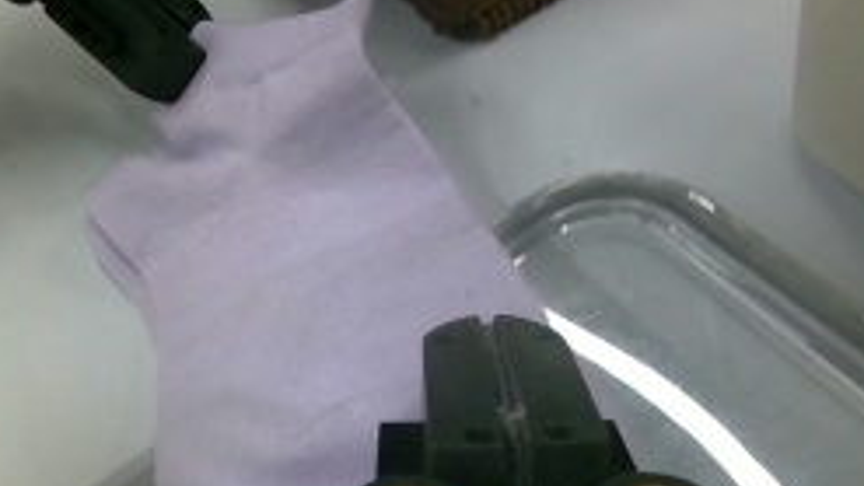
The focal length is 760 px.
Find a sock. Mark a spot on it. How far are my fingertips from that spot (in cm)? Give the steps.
Where the fingertips would meet: pixel (482, 378), depth ≈ 11.2 cm
Sock: pixel (295, 246), depth ≈ 18.2 cm
Forward = object depth − fingertip depth = 18.2 − 11.2 = 7.0 cm
Right of the fingertips ≈ -3.9 cm
Down from the fingertips ≈ -2.8 cm
Straight-line distance = √(forward² + right² + down²) = √(7.0² + (-3.9)² + (-2.8)²) = 8.5 cm
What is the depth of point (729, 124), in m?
0.18
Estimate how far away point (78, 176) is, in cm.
23.9
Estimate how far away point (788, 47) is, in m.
0.19
